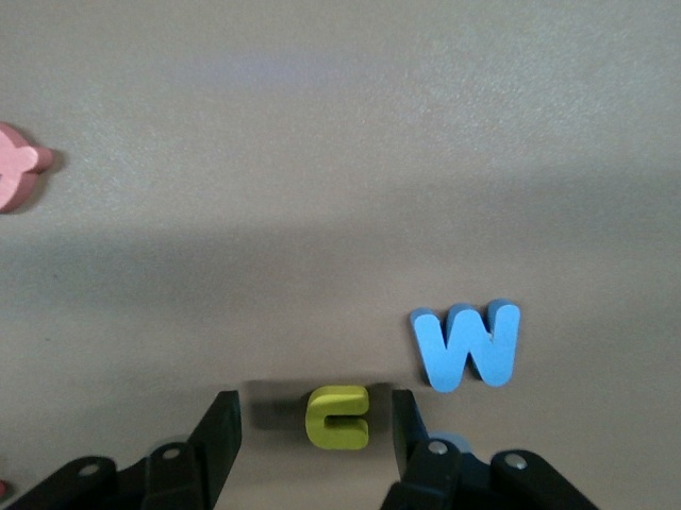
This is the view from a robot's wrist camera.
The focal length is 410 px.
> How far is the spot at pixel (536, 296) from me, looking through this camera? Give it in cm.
about 15.5 cm
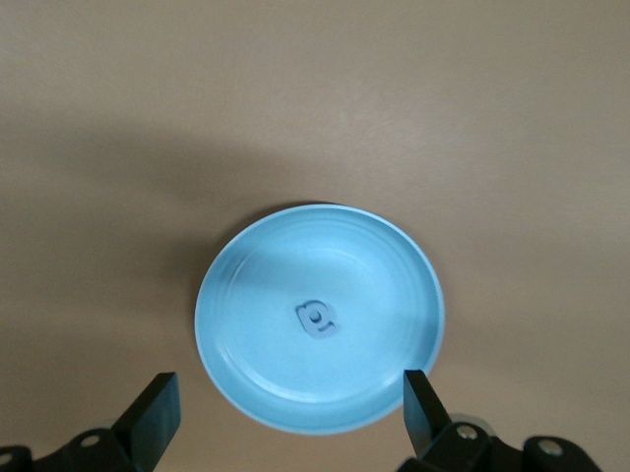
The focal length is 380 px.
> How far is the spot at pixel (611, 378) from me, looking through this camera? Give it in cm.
about 35.9 cm
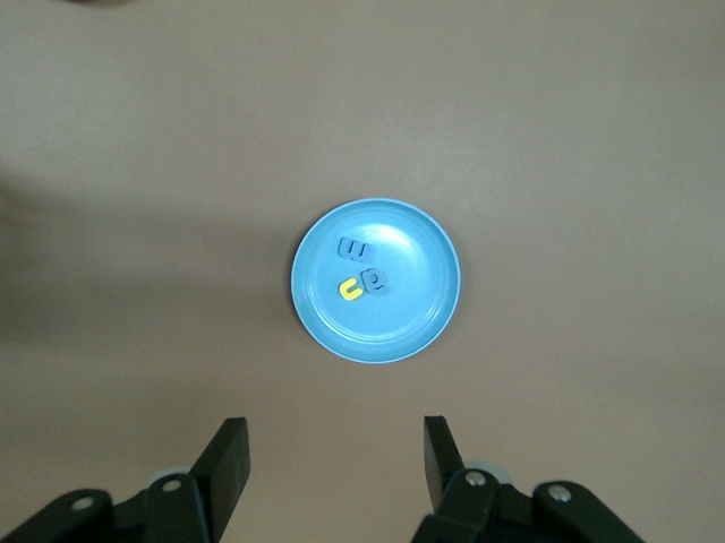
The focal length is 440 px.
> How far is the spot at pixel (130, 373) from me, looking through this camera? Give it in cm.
about 54.8 cm
